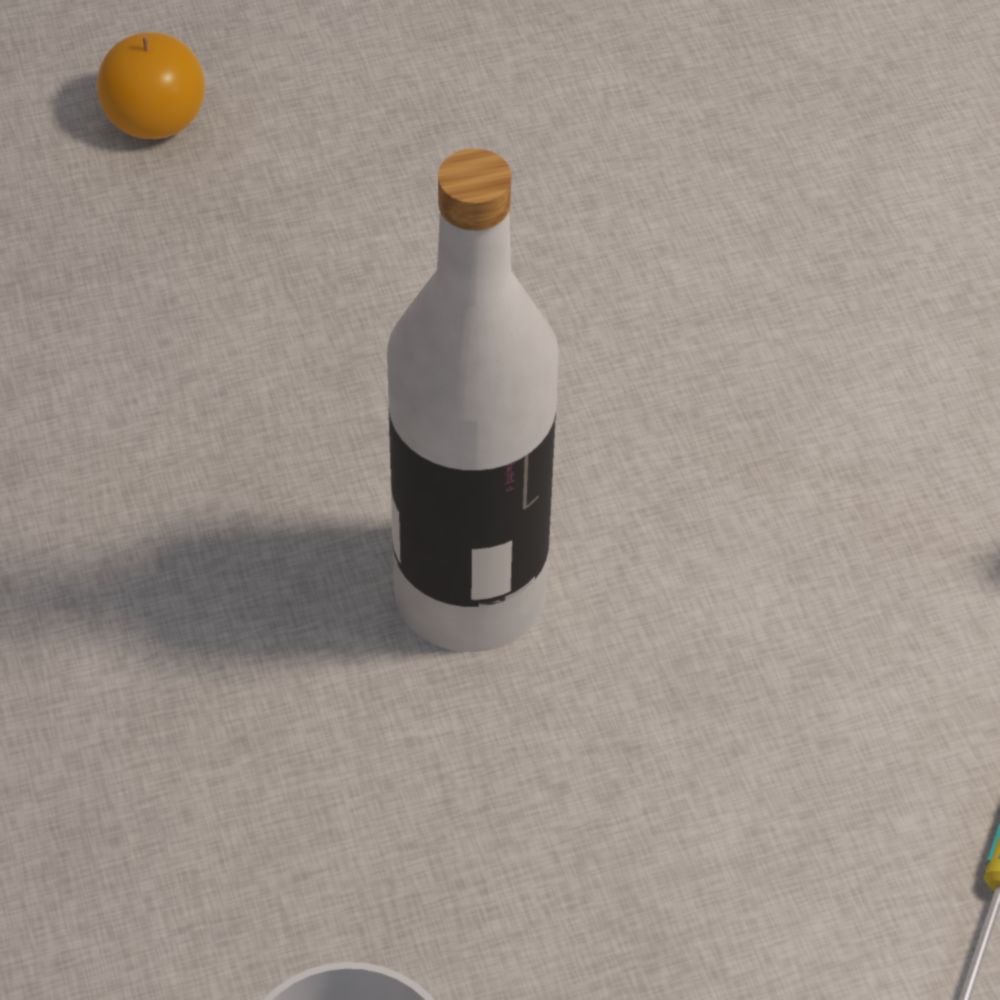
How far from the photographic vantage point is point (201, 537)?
136.4cm

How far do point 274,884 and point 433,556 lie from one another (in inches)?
6.64

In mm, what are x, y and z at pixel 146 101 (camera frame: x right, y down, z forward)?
(-193, -218, 1482)

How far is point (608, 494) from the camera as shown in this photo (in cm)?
138.3

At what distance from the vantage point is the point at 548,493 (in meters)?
1.262

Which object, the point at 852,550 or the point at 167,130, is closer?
the point at 852,550

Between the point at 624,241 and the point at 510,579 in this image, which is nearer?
the point at 510,579

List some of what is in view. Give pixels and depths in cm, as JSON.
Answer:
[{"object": "bottle", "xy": [472, 427], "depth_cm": 117.9}]

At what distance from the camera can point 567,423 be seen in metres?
1.410

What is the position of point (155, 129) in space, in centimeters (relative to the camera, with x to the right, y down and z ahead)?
(-19.0, -20.4, 149.5)

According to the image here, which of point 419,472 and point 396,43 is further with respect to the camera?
point 396,43

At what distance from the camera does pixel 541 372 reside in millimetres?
1181

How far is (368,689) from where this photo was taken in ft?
4.307

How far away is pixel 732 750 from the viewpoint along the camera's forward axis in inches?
51.02

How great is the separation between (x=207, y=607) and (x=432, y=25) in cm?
42.1

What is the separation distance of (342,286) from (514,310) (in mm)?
318

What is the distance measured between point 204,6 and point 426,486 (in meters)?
0.479

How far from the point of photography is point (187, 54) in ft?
4.910
